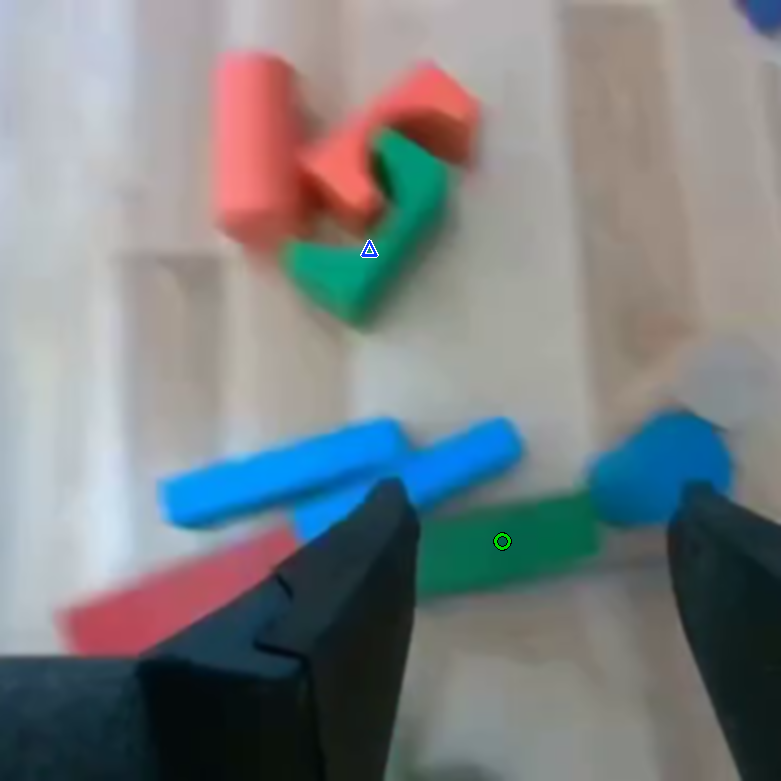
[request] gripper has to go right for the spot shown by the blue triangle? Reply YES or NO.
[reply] NO
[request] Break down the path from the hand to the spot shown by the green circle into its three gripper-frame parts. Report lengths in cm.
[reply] 0.2 cm to the left, 6.8 cm down, 10.4 cm forward
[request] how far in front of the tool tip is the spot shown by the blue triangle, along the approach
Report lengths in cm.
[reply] 13.9 cm
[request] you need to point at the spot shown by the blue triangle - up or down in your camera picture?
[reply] up
